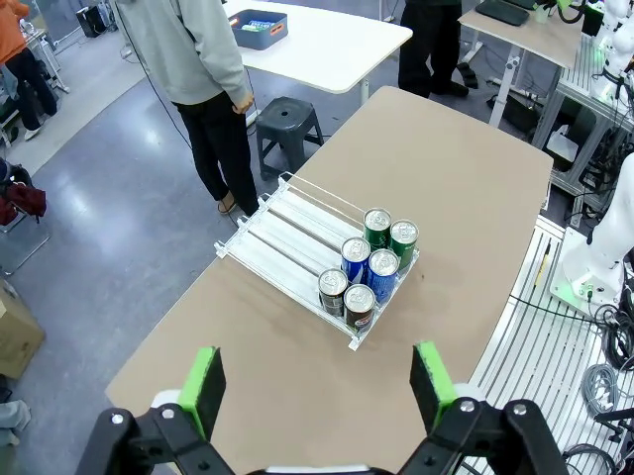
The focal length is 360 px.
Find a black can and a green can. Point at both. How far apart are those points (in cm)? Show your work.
Black can: pixel (360, 301), depth: about 58.3 cm
Green can: pixel (403, 232), depth: about 62.7 cm
Offset in the image plane: about 14.3 cm
Depth offset = 62.7 - 58.3 = 4.4 cm
Distance = sqrt(offset in the image plane^2 + depth offset^2) = sqrt(14.3^2 + 4.4^2) = 15.0 cm
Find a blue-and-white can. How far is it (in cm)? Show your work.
Location: (355, 249)
Opposite edges: (342, 260), (368, 260)
Span in the image = 368 - 342 = 26 px
Actual span: about 4.4 cm
Depth = focal length * actual span / span in the image = 360 * 4.4 / 26 = 60.9 cm
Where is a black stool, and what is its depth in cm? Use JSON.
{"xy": [284, 123], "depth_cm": 172.3}
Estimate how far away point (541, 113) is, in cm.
223.5
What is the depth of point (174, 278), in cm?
179.2
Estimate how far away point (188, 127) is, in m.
1.42
